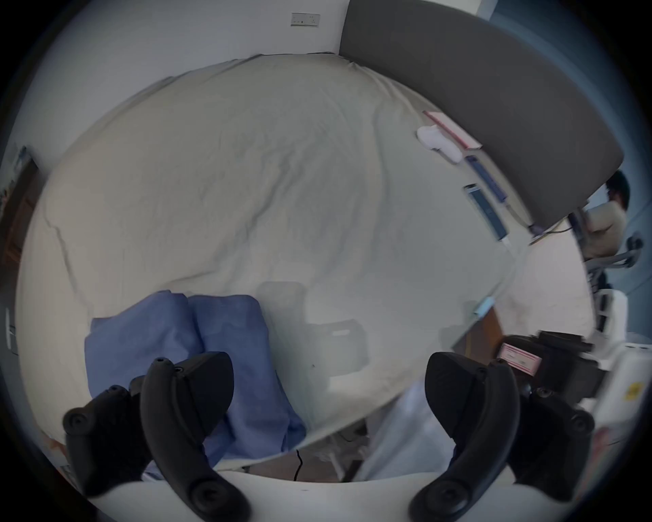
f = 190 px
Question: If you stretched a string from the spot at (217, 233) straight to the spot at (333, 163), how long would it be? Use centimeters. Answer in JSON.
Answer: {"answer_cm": 21.3}

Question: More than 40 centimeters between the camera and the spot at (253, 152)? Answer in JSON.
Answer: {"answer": false}

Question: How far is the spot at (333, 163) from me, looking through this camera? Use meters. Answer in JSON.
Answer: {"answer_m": 0.299}

